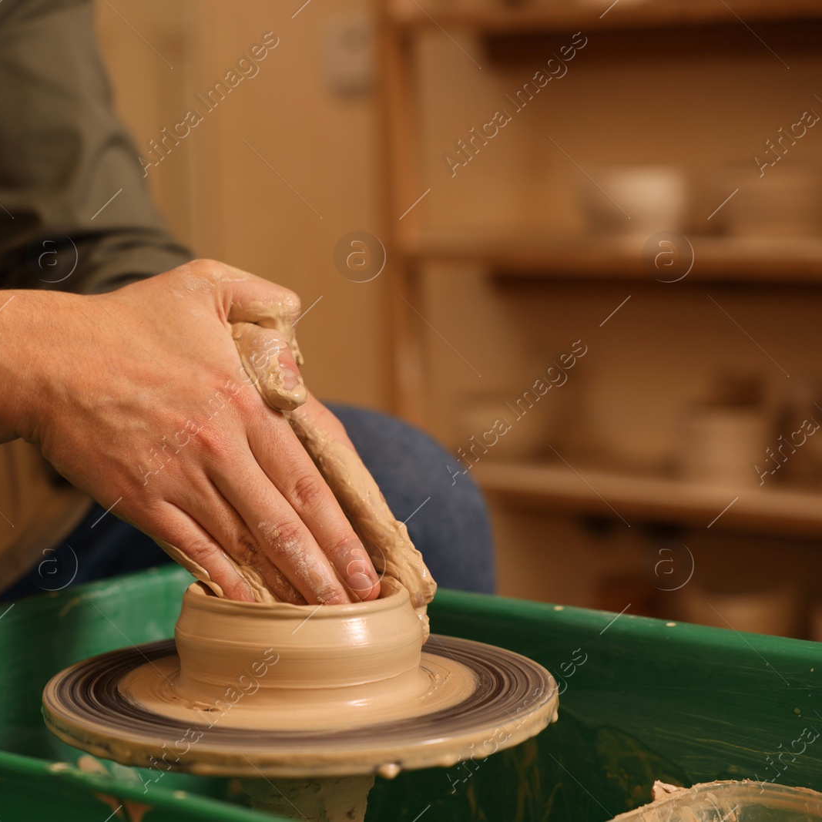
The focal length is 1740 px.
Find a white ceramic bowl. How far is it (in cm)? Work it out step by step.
Pixel: (636, 199)
Opposite edges: (582, 199), (688, 199)
Size in the image = 688 - 582 = 106 px
Physical size: about 13.0 cm
Distance from the camera = focal length * physical size / size in the image = 1740 * 13.0 / 106 = 213.4 cm
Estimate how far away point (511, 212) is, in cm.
249.9
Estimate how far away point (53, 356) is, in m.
1.02
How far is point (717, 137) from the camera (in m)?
2.27
